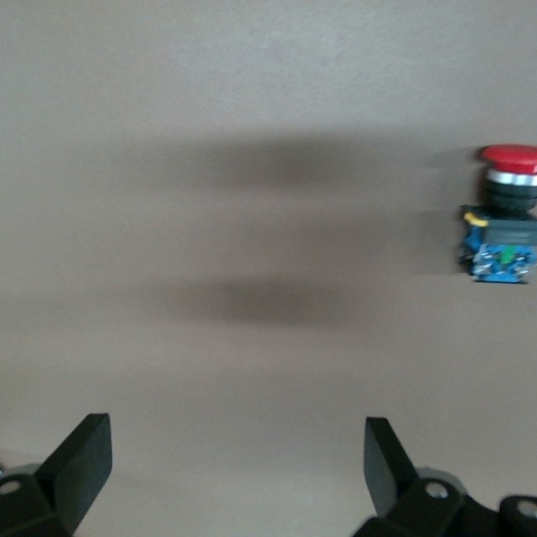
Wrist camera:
<question>The red-capped button at (508, 213): offset from the fingertips, in the hand frame in meters?</question>
<answer>0.150 m right, 0.082 m up and 0.095 m forward from the fingertips.</answer>
